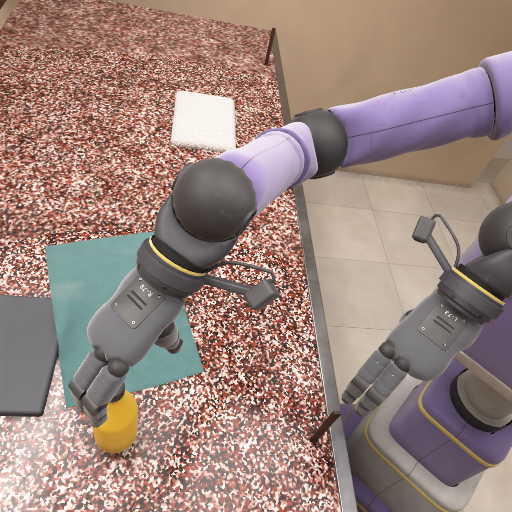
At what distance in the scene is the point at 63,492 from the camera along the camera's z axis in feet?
2.22

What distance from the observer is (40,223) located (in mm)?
983

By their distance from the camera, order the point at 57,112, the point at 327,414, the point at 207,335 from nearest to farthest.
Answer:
the point at 327,414 → the point at 207,335 → the point at 57,112

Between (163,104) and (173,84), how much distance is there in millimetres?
119

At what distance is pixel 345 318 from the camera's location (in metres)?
2.10

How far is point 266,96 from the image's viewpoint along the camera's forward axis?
1.50 m

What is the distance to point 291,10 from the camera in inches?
81.77

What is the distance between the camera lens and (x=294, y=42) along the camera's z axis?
2.19 metres

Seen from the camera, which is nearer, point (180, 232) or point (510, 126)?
point (180, 232)

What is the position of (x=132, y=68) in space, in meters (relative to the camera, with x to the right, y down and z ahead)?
(-0.387, -0.588, 1.443)

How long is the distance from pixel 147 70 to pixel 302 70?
1079mm

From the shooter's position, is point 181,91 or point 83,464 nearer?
point 83,464

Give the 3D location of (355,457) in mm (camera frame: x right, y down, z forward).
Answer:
(250, 506, 1155)

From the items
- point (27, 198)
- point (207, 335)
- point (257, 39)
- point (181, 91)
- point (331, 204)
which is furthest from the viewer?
point (331, 204)

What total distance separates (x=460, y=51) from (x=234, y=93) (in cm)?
142.4

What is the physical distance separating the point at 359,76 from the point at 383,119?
193.7 cm

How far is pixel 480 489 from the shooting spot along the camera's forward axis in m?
1.72

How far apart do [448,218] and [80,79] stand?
85.66 inches

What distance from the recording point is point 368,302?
219.2 centimetres

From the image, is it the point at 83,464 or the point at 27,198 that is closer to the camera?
the point at 83,464

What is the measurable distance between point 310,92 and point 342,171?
591 mm

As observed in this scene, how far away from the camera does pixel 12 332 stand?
2.628 ft

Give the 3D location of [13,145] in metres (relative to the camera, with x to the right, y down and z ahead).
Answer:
(-0.589, -0.269, 1.118)
